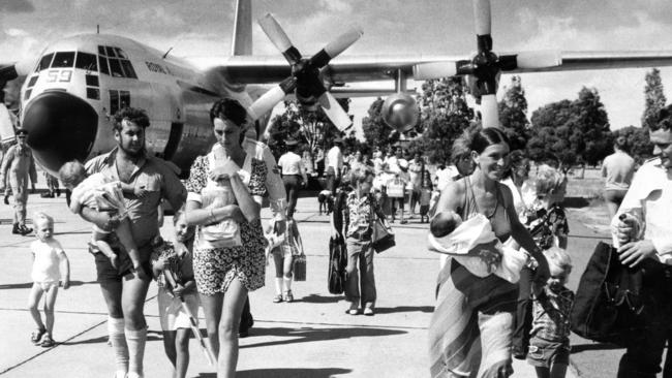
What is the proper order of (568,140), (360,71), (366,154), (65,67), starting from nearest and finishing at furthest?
1. (65,67)
2. (366,154)
3. (360,71)
4. (568,140)

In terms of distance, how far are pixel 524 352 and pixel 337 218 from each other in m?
2.56

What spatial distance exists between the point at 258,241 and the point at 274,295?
3479mm

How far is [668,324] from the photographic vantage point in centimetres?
352

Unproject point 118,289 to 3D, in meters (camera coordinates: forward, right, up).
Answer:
(4.16, -1.48, -0.69)

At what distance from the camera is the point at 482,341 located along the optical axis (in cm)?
329

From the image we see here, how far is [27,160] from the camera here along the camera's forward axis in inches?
473

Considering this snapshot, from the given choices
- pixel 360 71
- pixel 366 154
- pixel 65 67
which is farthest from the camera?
pixel 360 71

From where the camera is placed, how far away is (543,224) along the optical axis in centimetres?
525

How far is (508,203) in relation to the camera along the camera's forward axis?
3.58m

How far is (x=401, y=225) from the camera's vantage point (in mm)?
14484

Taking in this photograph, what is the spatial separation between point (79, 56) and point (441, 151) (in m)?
28.3

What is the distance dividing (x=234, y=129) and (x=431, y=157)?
45.1m

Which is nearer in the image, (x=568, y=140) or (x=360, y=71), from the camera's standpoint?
(x=360, y=71)

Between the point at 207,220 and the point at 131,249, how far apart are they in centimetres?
58

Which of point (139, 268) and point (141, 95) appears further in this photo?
point (141, 95)

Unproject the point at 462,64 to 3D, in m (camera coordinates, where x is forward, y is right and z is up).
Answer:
(11.71, 2.43, 2.39)

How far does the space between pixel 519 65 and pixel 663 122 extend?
9.30m

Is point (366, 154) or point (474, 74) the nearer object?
point (474, 74)

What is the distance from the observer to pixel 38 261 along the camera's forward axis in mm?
5164

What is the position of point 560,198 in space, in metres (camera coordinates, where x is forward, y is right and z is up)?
(5.48, 2.02, -0.09)

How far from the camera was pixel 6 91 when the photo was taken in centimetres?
1683

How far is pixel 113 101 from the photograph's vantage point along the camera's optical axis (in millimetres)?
11625
